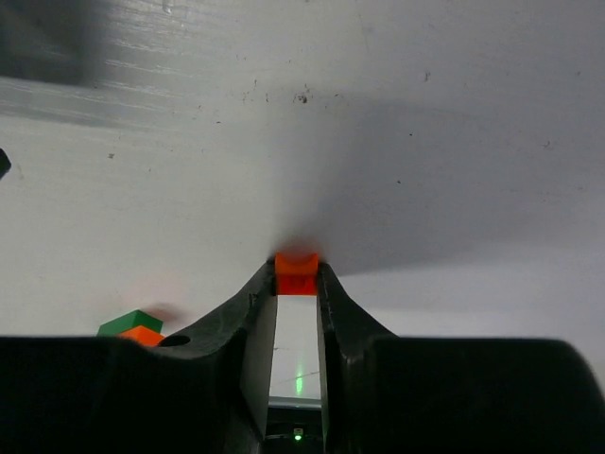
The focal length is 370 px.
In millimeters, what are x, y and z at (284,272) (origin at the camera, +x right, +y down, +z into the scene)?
(-10, 18, 137)

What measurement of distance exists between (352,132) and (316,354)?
0.15 metres

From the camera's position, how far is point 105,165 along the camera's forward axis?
0.11 metres

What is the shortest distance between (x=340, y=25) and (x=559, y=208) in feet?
0.31

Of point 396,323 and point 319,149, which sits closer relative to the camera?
point 319,149

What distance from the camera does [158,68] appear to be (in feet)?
0.28

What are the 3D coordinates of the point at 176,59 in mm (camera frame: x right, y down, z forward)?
(-31, -38, 85)

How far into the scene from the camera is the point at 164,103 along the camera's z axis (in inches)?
3.67

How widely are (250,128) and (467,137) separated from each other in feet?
0.19

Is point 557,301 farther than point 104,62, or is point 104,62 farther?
point 557,301

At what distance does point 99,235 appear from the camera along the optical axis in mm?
133

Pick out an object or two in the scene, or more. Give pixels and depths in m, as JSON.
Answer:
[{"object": "orange lego", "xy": [295, 270], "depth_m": 0.138}]

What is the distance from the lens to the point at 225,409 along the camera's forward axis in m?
0.06

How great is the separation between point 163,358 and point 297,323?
5.87 inches

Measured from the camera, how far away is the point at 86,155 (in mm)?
106

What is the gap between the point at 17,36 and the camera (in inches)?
3.19

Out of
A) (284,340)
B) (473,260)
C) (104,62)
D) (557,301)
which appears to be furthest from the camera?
(284,340)

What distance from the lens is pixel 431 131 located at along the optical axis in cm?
9.9
